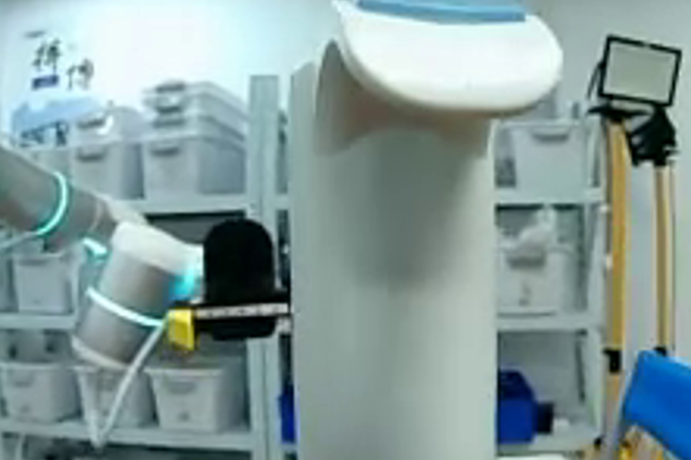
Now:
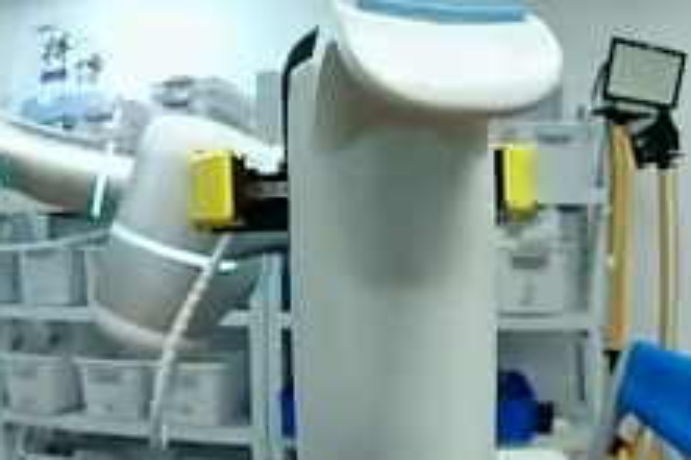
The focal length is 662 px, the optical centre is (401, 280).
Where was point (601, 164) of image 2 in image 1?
[598, 162]
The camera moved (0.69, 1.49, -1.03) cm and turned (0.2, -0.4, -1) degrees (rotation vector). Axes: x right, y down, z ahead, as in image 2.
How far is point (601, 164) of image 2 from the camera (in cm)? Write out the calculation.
Same point in image 1: (598, 162)
Lens distortion: too large to triangulate
Depth by eye ≈ 219.3 cm
